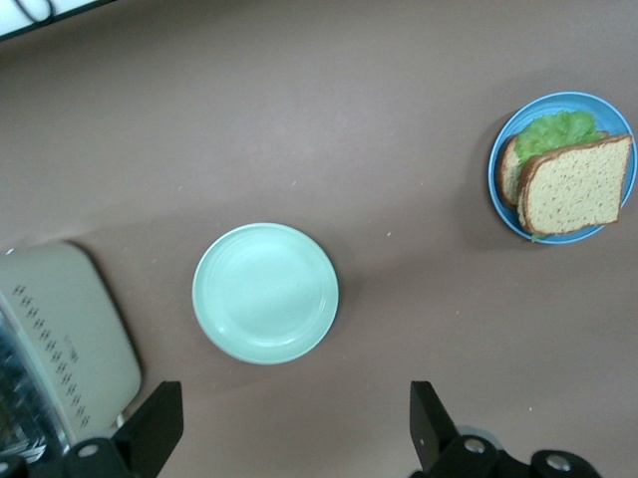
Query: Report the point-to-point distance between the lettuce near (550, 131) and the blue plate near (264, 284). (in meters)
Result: About 0.429m
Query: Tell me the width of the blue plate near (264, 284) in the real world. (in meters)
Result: About 0.199m
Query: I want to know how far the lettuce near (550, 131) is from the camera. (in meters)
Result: About 0.493m
